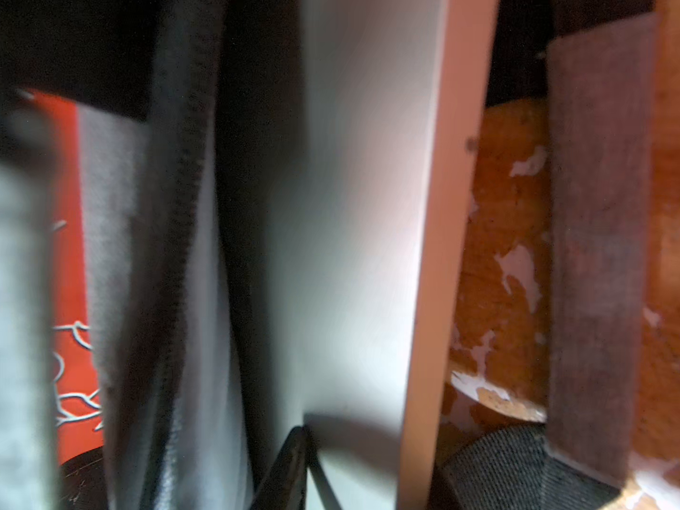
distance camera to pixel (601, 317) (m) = 0.08
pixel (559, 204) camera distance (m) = 0.08
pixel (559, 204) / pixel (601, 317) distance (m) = 0.03
